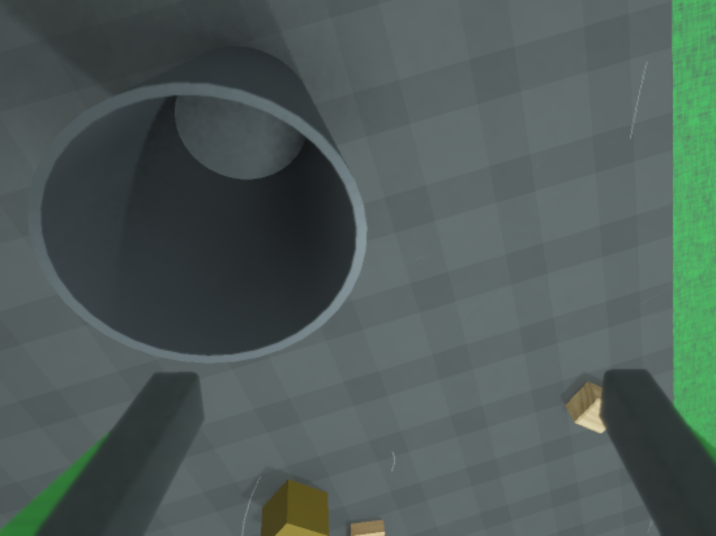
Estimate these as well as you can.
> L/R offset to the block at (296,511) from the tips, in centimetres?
Close to 6.8 centimetres left.
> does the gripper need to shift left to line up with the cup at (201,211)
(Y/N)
Y.
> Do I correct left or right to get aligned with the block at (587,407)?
The block at (587,407)? right.
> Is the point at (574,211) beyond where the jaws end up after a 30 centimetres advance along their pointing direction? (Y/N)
N.
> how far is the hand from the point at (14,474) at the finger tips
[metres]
The fingertips are 0.345 metres from the point at (14,474).
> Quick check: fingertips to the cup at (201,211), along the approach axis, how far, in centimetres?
The cup at (201,211): 14.0 centimetres.
